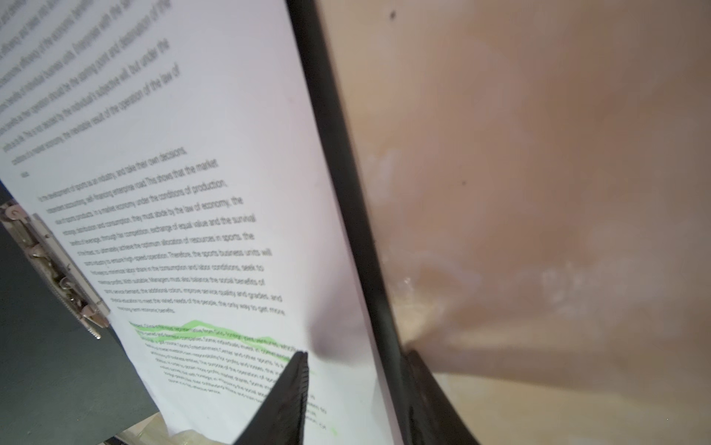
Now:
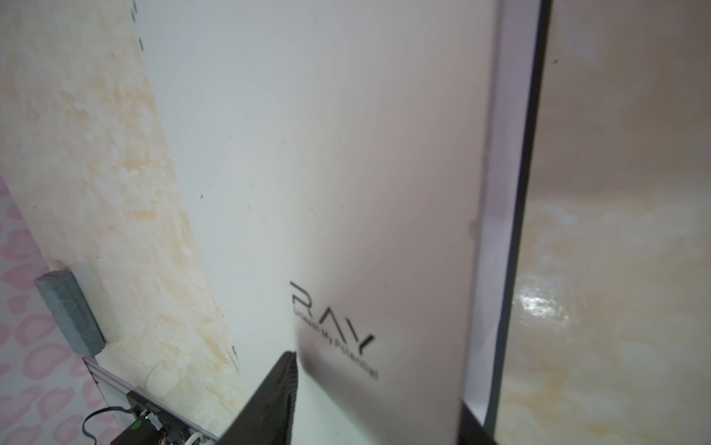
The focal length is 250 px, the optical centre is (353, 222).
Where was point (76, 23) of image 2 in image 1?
out of view
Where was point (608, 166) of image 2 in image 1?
[610, 184]
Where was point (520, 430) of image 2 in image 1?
out of view
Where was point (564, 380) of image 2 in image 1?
out of view
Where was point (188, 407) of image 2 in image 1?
out of view
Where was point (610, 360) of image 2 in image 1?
out of view
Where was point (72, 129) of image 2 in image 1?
out of view
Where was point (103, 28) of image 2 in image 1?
out of view
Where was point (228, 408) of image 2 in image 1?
out of view
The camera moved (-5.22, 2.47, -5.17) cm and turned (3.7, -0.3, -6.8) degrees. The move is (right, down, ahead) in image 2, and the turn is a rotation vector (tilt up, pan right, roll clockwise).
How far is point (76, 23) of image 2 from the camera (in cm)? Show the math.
Same point in image 1: out of view, so can't triangulate
Estimated depth ≈ 22.9 cm
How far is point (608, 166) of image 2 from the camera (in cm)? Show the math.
Same point in image 1: (610, 184)
Lens distortion: small
With the camera's turn undone = (610, 184) rotated by (-3.7, 0.3, 6.8) degrees = (613, 231)
Shift in y = 231 - 166 = 65 px
Pixels from centre = 231 - 222 = 9 px
Depth = (focal length × move down - pixels from centre × move ahead) / shift = (250 × 2.47 - 9 × (-5.17)) / 65 = (617.5 - (-46.53)) / 65 = 664.03 / 65 = 10.2 cm
